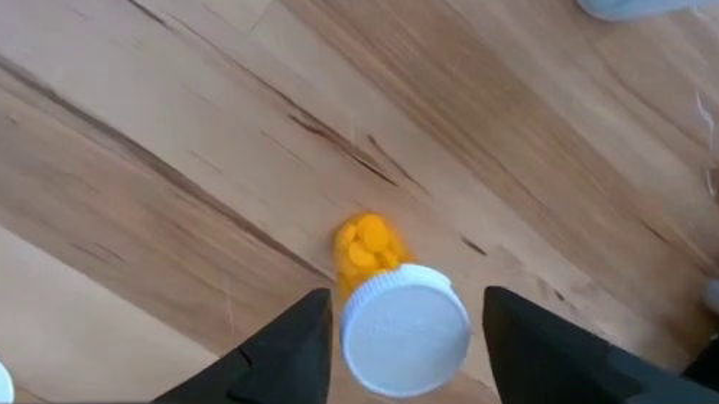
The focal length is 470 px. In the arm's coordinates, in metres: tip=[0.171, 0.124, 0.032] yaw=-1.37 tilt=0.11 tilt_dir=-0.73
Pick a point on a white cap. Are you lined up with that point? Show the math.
White cap: at (391, 312)
Where the gripper would land: (416, 305)
Error right in the image ≈ -0.009 m
Error up in the image ≈ 0.008 m
Image right, in the arm's axes = (cos(yaw), sin(yaw)) = (cos(-1.37), sin(-1.37)) = (0.199, -0.980)
Image up, in the arm's axes = (-sin(yaw), cos(yaw)) = (0.980, 0.199)
Move = error right · image right + error up · image up = -0.009 · (0.199, -0.980) + 0.008 · (0.980, 0.199) = (0.006, 0.010) m
Target = tip + move = (0.171, 0.124) + (0.006, 0.010) = (0.177, 0.134) m
Distance to move = √(0.006² + 0.010²) = 0.012 m
Lined up (within 0.02 m)? 0.012 < 0.02, so yes
